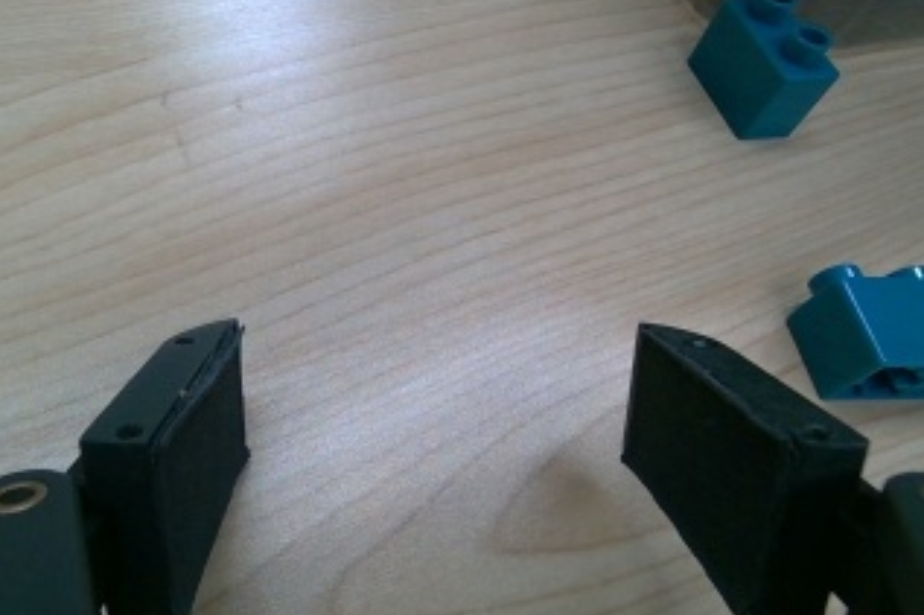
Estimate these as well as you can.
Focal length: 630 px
<question>How long is the blue brick located at <762, 65>, as best you can tell, in mm? Roughly is fine.</question>
<answer>34 millimeters.</answer>
